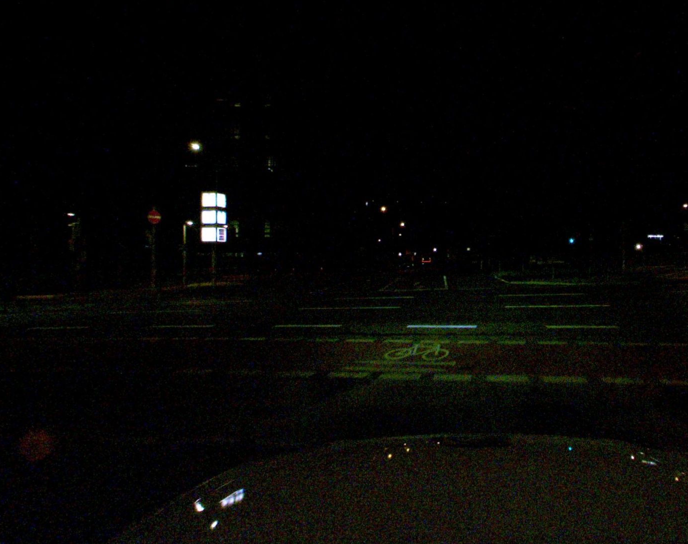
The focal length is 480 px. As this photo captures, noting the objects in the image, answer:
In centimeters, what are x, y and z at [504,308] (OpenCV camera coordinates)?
(436, 103, 1272)

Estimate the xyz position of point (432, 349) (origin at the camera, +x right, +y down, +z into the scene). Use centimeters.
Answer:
(145, 125, 778)

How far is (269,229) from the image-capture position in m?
68.4

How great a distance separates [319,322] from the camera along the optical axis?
11.7 meters

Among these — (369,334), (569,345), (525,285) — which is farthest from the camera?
(525,285)

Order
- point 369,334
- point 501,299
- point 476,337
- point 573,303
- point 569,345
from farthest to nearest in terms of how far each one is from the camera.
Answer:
point 501,299
point 573,303
point 369,334
point 476,337
point 569,345

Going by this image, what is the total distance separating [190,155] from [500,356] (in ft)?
200

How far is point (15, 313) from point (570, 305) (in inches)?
736

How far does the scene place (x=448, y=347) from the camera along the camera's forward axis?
313 inches

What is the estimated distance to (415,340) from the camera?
28.7 ft

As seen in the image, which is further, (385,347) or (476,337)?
(476,337)

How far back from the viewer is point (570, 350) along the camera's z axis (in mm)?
7085

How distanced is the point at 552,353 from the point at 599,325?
121 inches

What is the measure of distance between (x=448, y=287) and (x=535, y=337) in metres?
12.4

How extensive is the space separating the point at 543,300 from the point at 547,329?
531 centimetres

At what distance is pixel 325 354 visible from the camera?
7.84 metres

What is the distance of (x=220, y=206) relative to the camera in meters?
25.0

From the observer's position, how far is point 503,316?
11359 mm

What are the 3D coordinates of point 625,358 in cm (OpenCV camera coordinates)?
(409, 128, 643)

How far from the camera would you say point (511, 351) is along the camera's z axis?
7.30m

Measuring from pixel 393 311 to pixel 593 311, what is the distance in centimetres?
529

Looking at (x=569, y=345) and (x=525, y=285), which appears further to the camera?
(x=525, y=285)
